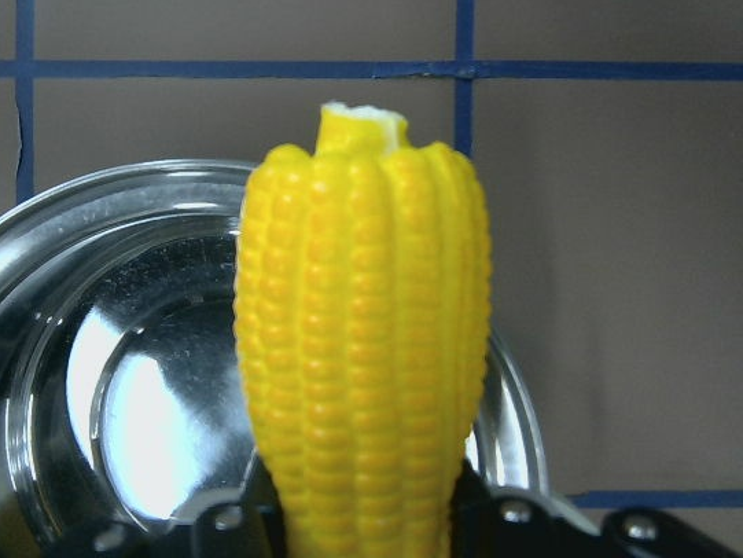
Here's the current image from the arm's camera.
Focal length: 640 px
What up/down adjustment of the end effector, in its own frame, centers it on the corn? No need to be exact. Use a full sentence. On the wrist cam picture, the corn is away from where the fingers aim, vertically, by 49 mm up.
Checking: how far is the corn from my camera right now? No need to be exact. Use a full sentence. In camera coordinates, the corn has a depth of 115 mm.
